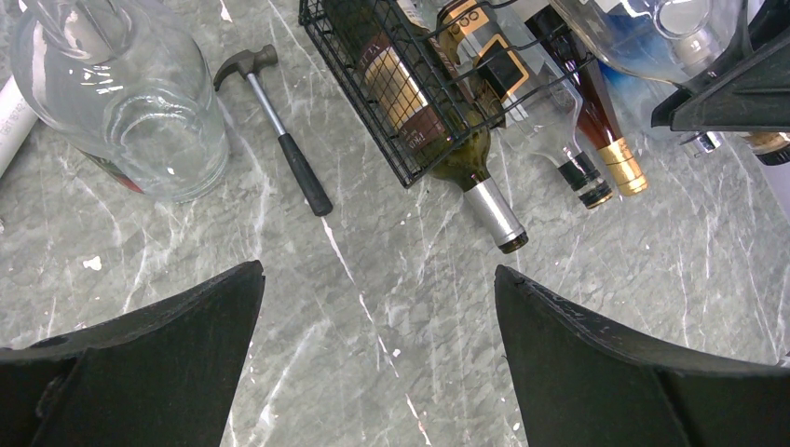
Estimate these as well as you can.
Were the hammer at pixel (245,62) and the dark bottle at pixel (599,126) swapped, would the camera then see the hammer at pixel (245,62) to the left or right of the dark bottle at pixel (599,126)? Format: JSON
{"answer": "right"}
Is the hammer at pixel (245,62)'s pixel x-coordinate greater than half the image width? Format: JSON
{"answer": "no"}
